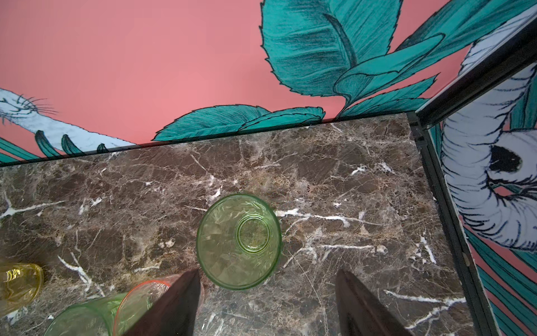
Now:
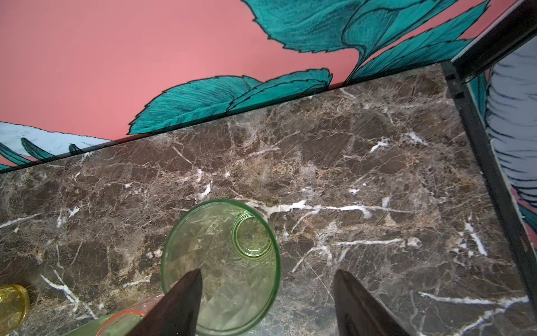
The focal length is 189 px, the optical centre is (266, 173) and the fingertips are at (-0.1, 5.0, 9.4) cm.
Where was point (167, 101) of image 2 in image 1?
[193, 118]
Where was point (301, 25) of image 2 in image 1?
[305, 78]
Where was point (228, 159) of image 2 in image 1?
[237, 170]
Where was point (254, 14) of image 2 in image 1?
[273, 68]
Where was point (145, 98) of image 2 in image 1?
[177, 114]
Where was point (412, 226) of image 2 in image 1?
[381, 236]
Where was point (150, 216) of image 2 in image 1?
[166, 211]
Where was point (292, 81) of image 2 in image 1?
[294, 114]
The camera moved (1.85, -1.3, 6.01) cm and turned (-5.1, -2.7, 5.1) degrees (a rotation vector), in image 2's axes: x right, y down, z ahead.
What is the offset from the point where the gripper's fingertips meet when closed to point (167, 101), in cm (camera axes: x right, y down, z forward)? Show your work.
In image 1: (193, 118)
Lens distortion: small
With the camera's turn undone = (193, 118) rotated by (5.1, 2.7, -5.1) degrees = (196, 107)
Shift in x = 196 - 167 = 29 px
Pixels from centre = 196 - 266 = -70 px
Depth = (focal length * move right - pixels from centre * move ahead) / shift = (189 * 1.85 - (-70) * 6.01) / 29 = (349.65 - (-420.7)) / 29 = 770.35 / 29 = 26.6 cm
Right of the camera ~ -13.9 cm
Down from the camera ~ -9.5 cm
Offset = (right, down, depth) - fingertips = (-13.9, -9.5, 26.6) - (-0.1, 5.0, 9.4) = (-13.8, -14.5, 17.2) cm
Between the fingers? no
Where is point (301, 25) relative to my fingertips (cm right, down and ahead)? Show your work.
In image 1: (305, 78)
Lens distortion: small
With the camera's turn undone = (305, 78) rotated by (5.1, 2.7, -5.1) degrees = (307, 51)
Shift in y = 51 - 25 = 26 px
Pixels from centre = 51 - 173 = -122 px
Depth = (focal length * move down - pixels from centre * move ahead) / shift = (189 * (-1.3) - (-122) * 6.01) / 26 = (-245.7 - (-733.22)) / 26 = 487.52 / 26 = 18.8 cm
Right of the camera ~ 3.6 cm
Down from the camera ~ -13.9 cm
Offset = (right, down, depth) - fingertips = (3.6, -13.9, 18.8) - (-0.1, 5.0, 9.4) = (3.7, -18.9, 9.4) cm
Between the fingers? no
